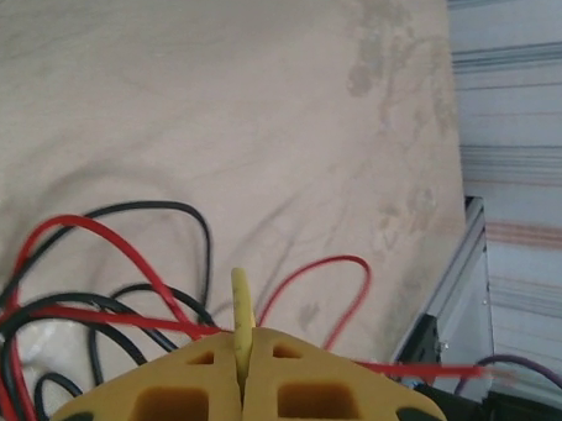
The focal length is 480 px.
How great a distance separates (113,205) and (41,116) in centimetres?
4.3

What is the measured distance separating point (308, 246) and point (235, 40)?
0.440 ft

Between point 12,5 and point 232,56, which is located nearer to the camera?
point 12,5

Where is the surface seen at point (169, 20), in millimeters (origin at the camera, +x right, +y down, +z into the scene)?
(-47, -81, 197)

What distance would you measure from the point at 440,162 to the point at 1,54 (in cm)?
43.3

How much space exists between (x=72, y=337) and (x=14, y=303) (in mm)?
31

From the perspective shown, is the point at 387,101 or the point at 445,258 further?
the point at 445,258

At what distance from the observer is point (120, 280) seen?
191 millimetres

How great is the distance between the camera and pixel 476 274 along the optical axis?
63.8 cm

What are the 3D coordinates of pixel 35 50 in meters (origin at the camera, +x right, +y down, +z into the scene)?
(-0.082, -0.054, 0.151)

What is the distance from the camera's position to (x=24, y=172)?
0.153 metres

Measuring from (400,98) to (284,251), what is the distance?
0.630 feet

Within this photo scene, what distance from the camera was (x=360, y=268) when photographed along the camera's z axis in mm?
368

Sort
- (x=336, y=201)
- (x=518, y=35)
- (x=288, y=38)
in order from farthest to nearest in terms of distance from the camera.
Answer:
(x=518, y=35) > (x=336, y=201) > (x=288, y=38)

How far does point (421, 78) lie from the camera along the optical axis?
43.7 cm

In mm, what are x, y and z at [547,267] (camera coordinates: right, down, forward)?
(333, 70, 639)

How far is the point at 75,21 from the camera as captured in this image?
16.1 centimetres

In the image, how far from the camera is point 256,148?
25.4cm

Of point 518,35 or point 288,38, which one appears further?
point 518,35

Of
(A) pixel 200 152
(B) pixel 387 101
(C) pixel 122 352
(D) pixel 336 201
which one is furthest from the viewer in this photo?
(B) pixel 387 101

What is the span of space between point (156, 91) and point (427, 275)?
374mm

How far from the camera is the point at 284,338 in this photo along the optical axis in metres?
0.088

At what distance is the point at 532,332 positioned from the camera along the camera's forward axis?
0.698 meters
